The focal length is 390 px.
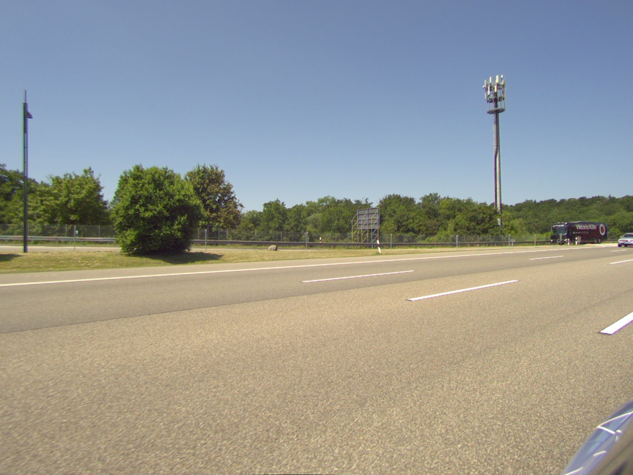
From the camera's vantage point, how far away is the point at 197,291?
30.9ft

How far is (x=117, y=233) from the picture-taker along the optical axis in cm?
2315

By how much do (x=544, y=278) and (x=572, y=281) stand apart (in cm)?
106

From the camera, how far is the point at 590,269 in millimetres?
17032

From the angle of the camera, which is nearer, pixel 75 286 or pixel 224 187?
pixel 75 286

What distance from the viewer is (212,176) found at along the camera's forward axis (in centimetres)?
4357

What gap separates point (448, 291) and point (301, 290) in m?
3.74

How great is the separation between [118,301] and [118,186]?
57.3ft

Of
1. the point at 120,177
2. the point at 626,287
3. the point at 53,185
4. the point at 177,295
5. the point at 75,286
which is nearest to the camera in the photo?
the point at 177,295

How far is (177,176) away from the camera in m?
24.5

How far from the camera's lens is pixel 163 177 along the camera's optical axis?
22605 millimetres

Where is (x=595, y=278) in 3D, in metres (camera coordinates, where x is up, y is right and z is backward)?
(-1.32, 9.38, -13.83)

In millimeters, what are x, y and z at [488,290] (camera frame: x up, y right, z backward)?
(-1308, 4371, -10321)

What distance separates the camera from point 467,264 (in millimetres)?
18937

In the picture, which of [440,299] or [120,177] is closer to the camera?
[440,299]

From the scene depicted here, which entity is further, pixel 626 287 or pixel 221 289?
pixel 626 287

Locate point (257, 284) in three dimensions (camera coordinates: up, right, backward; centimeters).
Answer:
(-125, -168, -1098)

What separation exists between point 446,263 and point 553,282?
7055 millimetres

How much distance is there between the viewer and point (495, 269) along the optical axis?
54.1 ft

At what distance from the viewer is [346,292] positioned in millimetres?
9692

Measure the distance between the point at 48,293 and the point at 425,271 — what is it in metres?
12.1

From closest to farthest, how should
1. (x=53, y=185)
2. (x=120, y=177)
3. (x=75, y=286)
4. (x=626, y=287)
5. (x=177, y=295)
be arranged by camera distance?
(x=177, y=295) < (x=75, y=286) < (x=626, y=287) < (x=120, y=177) < (x=53, y=185)

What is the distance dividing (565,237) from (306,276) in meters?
63.2
